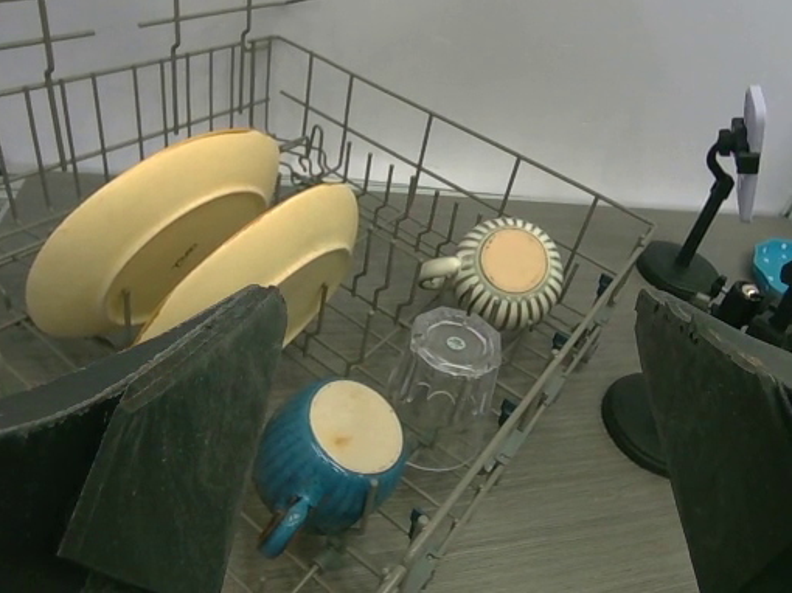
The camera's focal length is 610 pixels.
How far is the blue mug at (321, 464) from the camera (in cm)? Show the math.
Real span ≈ 8.1 cm
Edge pixels: (295, 395), (346, 528)
Span in pixels = √((346 − 295)² + (528 − 395)²) = 142 px
Distance = focal length × real span / span in pixels = 610 × 8.1 / 142 = 34.8 cm
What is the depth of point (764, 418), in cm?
8.6
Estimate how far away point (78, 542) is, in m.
0.07
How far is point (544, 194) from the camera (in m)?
0.92
